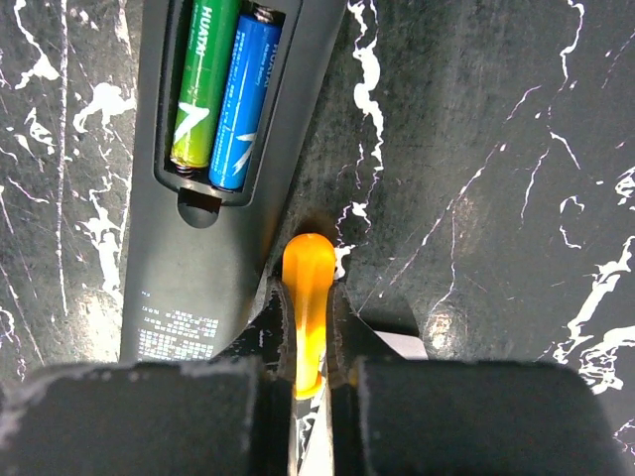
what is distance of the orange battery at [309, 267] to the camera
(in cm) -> 12.7
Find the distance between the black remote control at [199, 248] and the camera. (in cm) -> 12.2
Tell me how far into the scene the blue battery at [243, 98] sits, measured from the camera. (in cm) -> 9.6
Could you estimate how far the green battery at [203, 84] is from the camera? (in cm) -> 9.4
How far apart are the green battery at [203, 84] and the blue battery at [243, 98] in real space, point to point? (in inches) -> 0.4
